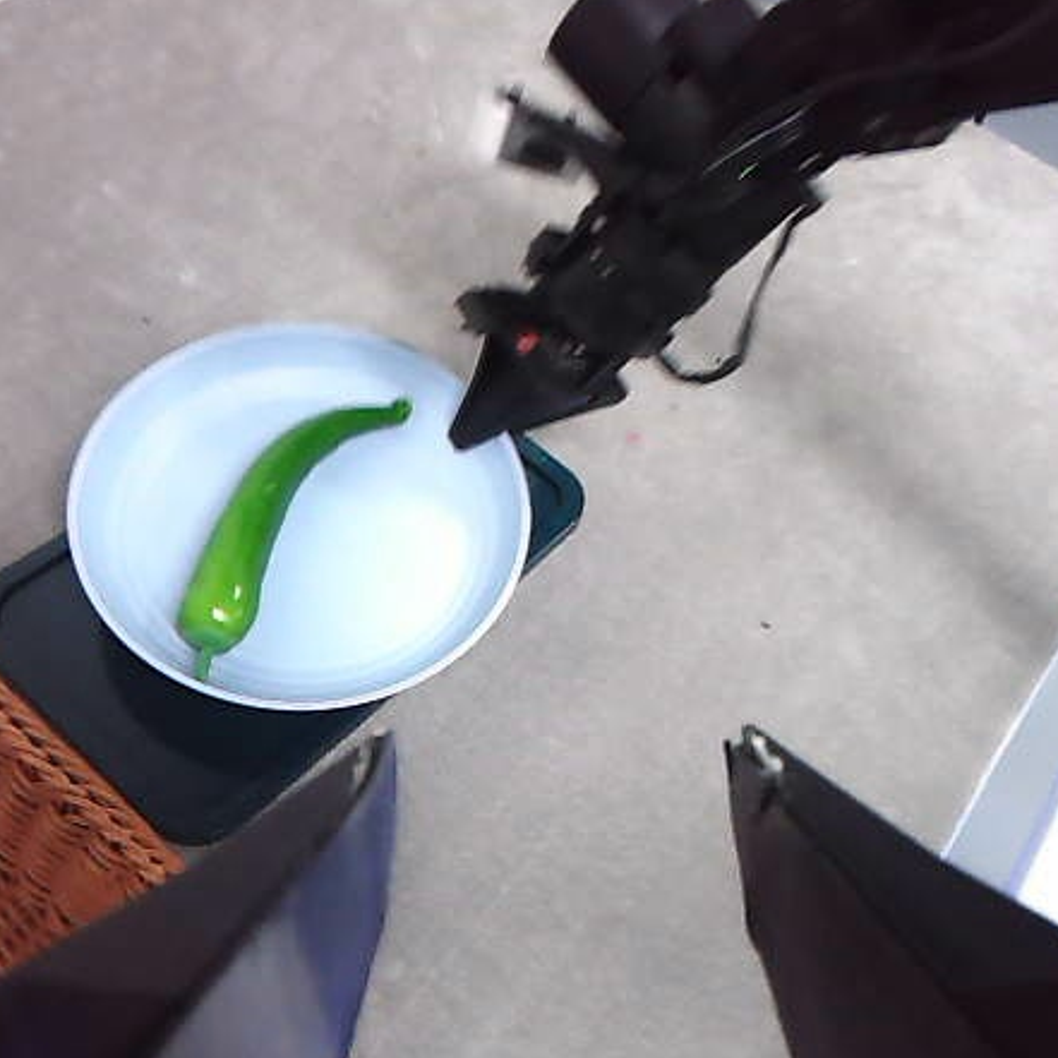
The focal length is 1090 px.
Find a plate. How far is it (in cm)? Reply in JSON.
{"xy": [401, 543], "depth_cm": 54.1}
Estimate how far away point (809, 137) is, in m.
0.41
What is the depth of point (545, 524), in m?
0.56
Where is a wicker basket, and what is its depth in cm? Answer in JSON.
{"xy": [25, 850], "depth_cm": 40.9}
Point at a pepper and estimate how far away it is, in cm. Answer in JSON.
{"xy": [221, 603], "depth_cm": 46.9}
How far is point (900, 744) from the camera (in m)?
0.54
